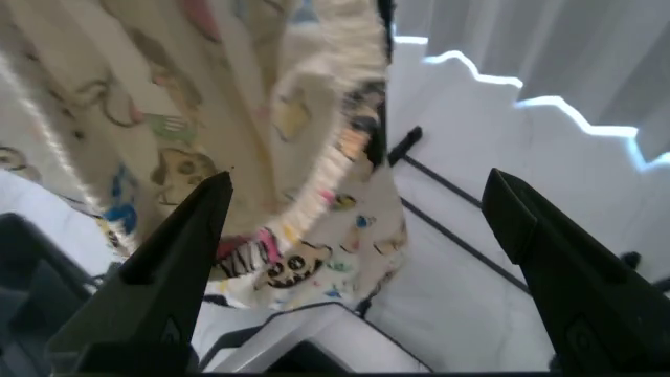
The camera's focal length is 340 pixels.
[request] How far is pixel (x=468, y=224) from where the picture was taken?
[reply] approx. 105.9 cm
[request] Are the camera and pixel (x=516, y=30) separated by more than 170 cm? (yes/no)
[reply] no
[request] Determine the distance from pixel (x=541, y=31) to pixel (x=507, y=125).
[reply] approx. 31.2 cm
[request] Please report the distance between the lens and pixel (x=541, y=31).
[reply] approx. 107.4 cm
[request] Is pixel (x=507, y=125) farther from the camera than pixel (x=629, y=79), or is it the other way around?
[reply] pixel (x=507, y=125)
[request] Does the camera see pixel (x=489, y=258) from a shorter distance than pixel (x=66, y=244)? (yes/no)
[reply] yes
